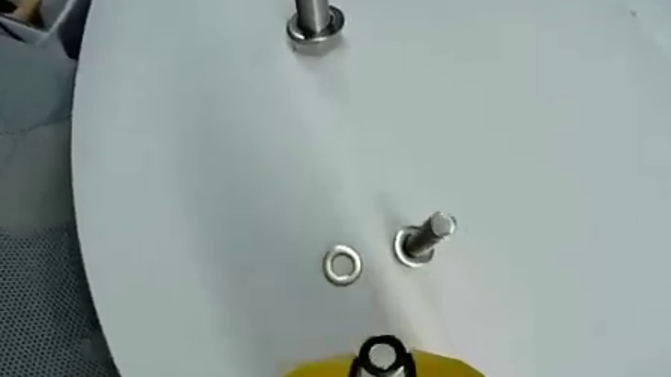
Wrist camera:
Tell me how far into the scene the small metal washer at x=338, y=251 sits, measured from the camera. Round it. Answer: Roughly 6 inches from the viewpoint.
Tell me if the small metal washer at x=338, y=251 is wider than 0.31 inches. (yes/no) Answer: Yes.
